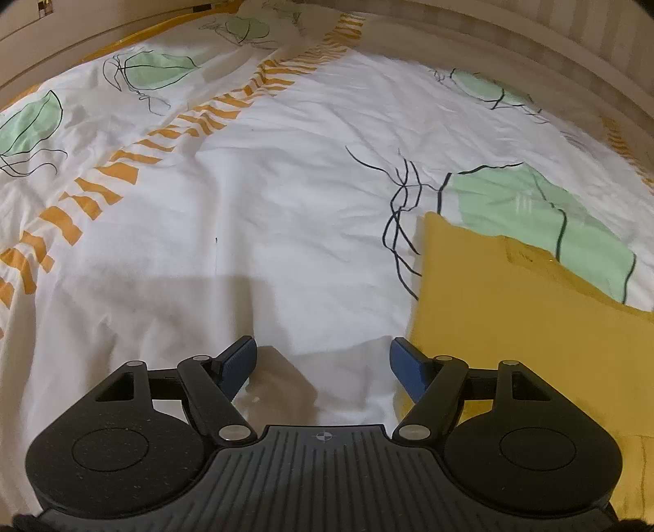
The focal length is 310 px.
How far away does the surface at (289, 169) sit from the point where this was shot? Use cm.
25.3
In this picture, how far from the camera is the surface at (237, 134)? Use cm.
30.0
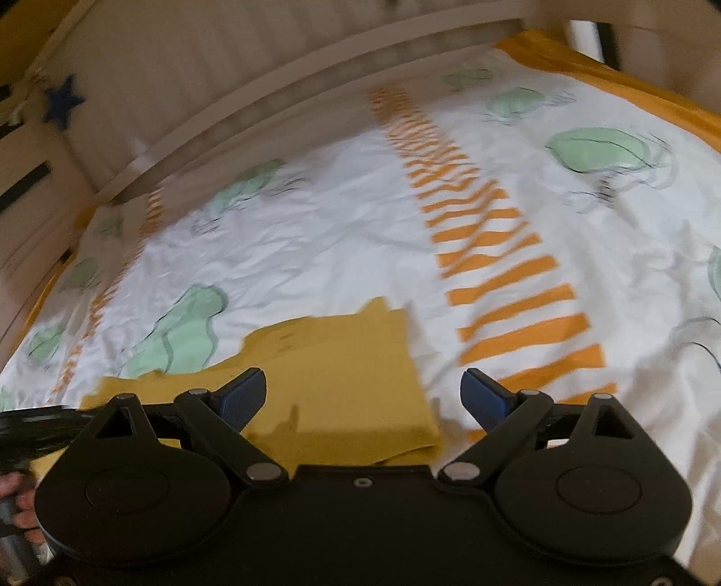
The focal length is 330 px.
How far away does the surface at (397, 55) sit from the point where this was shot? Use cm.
80.6
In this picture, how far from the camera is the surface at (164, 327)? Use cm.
43.7
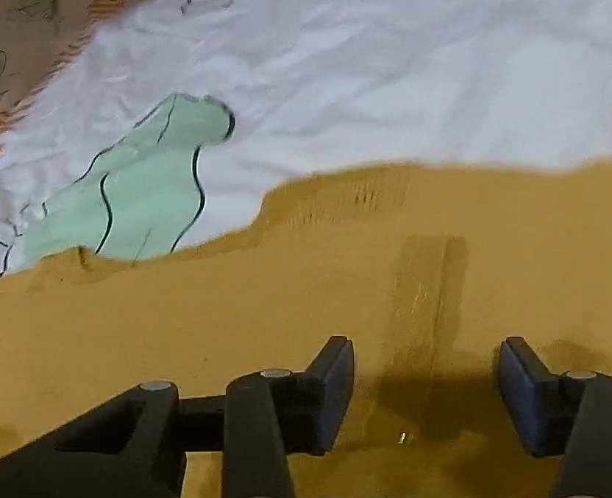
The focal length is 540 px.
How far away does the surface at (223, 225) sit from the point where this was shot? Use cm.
27.5
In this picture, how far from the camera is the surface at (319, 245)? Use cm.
22.0
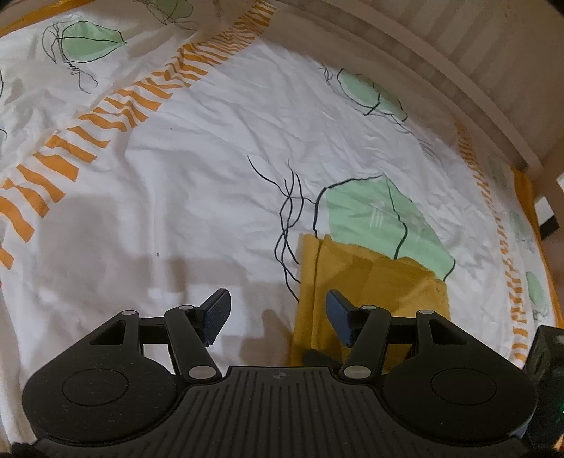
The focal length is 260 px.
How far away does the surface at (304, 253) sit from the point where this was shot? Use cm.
26.4
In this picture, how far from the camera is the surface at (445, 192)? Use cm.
47.1
